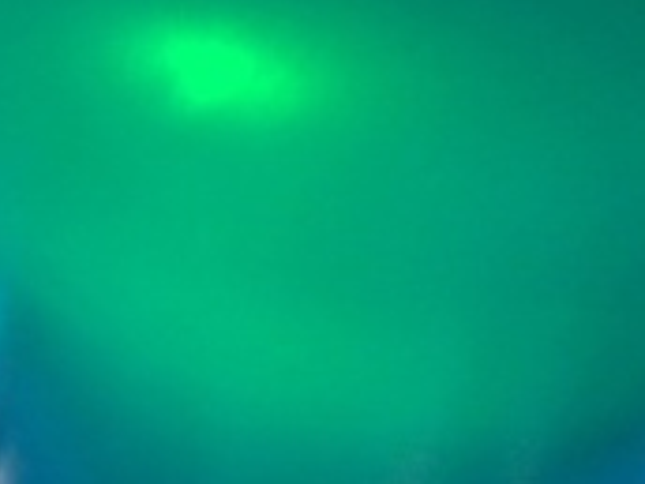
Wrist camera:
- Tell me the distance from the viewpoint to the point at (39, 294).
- The depth of the point at (39, 294) is 0.052 metres.
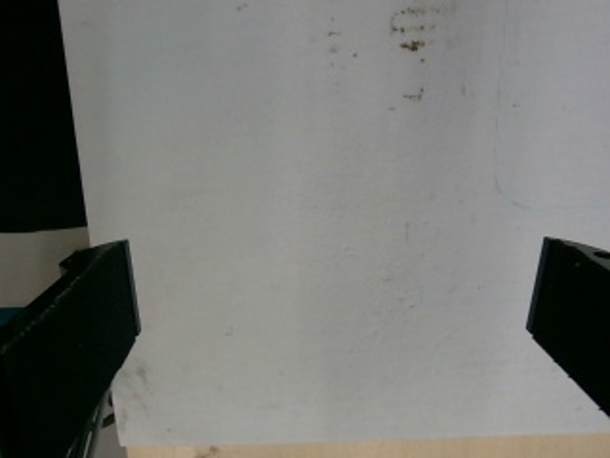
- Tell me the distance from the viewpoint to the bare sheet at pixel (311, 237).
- The depth of the bare sheet at pixel (311, 237) is 0.312 metres.
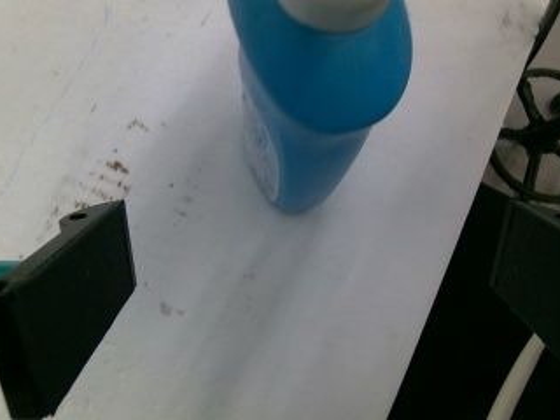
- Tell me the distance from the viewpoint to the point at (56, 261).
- The depth of the point at (56, 261) is 0.068 metres.
